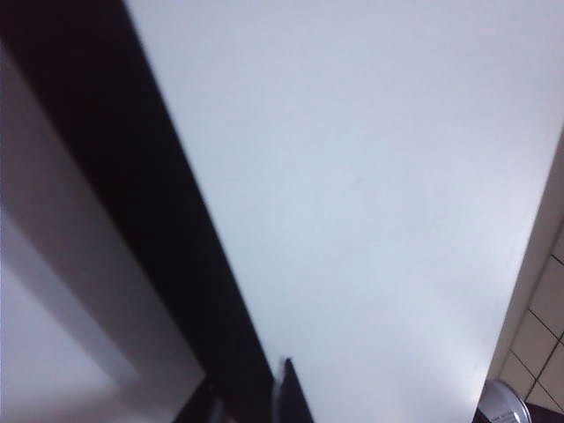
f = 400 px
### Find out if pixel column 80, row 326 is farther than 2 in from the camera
yes

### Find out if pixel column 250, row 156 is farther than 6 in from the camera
no

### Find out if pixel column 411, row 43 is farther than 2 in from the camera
yes

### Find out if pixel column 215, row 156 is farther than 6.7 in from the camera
no

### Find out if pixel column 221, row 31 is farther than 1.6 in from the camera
yes

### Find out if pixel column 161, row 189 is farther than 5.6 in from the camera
no

